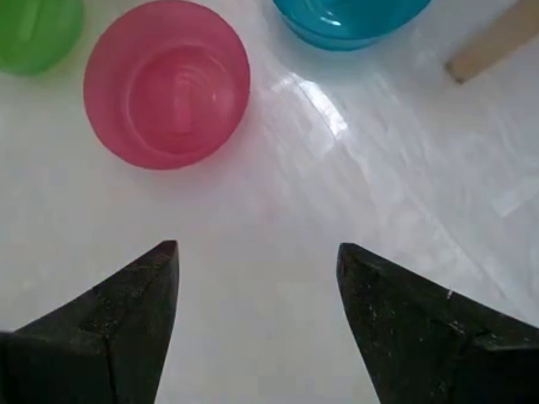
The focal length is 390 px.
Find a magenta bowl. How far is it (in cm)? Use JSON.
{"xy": [167, 83], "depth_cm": 31.9}
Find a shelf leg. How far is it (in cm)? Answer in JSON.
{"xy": [517, 31], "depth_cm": 21.7}
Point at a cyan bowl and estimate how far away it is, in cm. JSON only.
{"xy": [350, 6], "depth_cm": 29.7}
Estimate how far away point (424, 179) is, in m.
0.298
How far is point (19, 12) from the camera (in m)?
0.345
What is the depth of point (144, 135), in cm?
31.6
